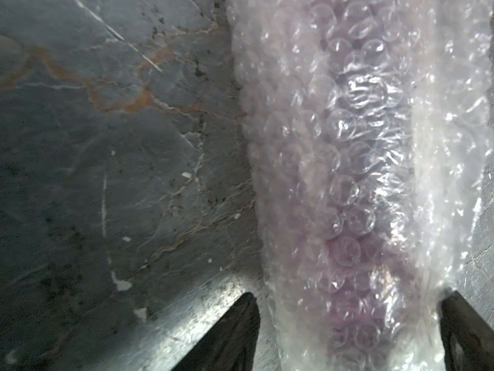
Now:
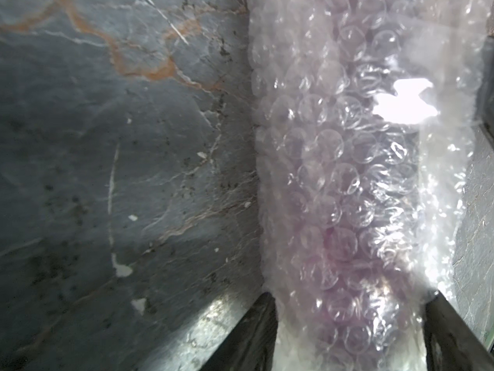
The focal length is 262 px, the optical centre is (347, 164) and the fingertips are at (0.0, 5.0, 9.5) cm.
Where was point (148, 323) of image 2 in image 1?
[151, 328]
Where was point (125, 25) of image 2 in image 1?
[99, 64]
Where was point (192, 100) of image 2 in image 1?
[171, 124]
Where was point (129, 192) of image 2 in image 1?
[121, 216]
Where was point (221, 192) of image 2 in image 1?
[209, 207]
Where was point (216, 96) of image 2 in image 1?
[195, 117]
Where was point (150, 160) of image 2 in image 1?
[136, 186]
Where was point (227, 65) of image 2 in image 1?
[204, 84]
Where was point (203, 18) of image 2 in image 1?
[175, 43]
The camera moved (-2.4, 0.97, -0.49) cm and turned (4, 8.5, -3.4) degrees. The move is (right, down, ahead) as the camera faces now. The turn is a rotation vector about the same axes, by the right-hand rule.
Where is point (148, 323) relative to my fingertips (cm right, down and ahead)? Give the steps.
Same point in image 1: (151, 328)
Lens distortion: small
Without the rotation = (151, 328) rotated by (-4, -8.5, 3.4) degrees = (56, 366)
Disparity in x = 56 - 148 = -92 px
Pixels from centre = 56 - 347 = -291 px
Depth = (focal length · move right - pixels from centre · move ahead) / disparity = (262 · (-2.4) - (-291) · (-0.49)) / (-92) = (-628.8 - 142.59) / (-92) = -771.39 / (-92) = 8.4 cm
Right of the camera ≈ -6.4 cm
Down from the camera ≈ 4.8 cm
From the fingertips = (right, down, depth) - fingertips = (-6.4, 4.8, 8.4) - (0.0, 5.0, 9.5) = (-6.4, -0.2, -1.1) cm
Is that point where the fingertips would close? no
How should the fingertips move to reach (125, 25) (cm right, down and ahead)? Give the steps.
Same point in image 1: (99, 64)
Lens distortion: small
Without the rotation = (99, 64) rotated by (-4, -8.5, 3.4) degrees = (29, 52)
Disparity in x = 29 - 125 = -96 px
Pixels from centre = 29 - 347 = -318 px
Depth = (focal length · move right - pixels from centre · move ahead) / disparity = (262 · (-2.4) - (-318) · (-0.49)) / (-96) = (-628.8 - 155.82) / (-96) = -784.62 / (-96) = 8.2 cm
Right of the camera ≈ -7.0 cm
Down from the camera ≈ -4.0 cm
From the fingertips = (right, down, depth) - fingertips = (-7.0, -4.0, 8.2) - (0.0, 5.0, 9.5) = (-7.0, -9.0, -1.3) cm
Is that point where the fingertips would close? no
